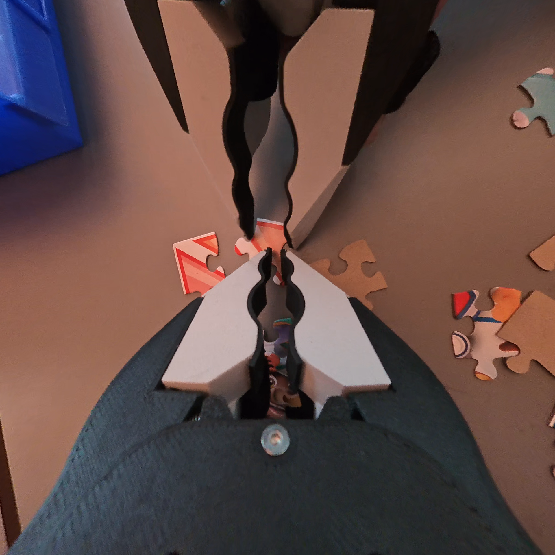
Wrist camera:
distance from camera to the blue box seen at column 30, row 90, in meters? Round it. 0.13 m
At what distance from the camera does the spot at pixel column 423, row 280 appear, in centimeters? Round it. 14 cm
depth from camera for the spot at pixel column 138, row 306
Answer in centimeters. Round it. 18 cm
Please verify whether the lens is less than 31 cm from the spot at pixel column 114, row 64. yes
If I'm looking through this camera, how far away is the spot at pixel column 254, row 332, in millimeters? 79 mm
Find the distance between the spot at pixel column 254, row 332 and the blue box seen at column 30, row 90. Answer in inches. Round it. 7 in
